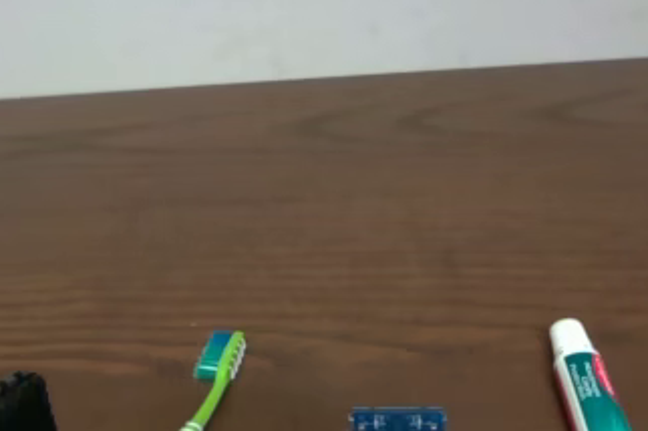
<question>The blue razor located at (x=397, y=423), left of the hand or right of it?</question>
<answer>That's right.</answer>
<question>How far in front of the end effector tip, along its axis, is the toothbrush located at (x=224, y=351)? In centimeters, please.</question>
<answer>Still 17.7 cm.</answer>
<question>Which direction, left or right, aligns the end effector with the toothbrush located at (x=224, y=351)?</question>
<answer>Left, as far as I can tell.</answer>
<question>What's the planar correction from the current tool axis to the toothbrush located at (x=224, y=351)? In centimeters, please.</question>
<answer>You'd move 5.9 cm to the left and 14.8 cm down.</answer>
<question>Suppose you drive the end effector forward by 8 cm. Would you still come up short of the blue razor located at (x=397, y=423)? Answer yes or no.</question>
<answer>yes</answer>
